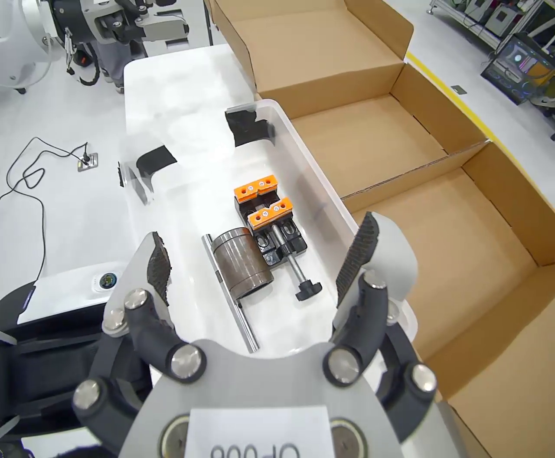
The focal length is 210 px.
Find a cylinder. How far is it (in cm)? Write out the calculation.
Position in the image: (243, 267)
Edges: (225, 232), (254, 290)
Span in the image = √((254 − 225)² + (290 − 232)²) = 65 px
True span ≈ 7.2 cm
Depth = focal length × true span / span in the image = 210 × 7.2 / 65 = 23.3 cm
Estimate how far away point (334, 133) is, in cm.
38.1
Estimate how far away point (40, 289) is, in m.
0.582
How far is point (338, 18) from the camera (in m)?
0.428
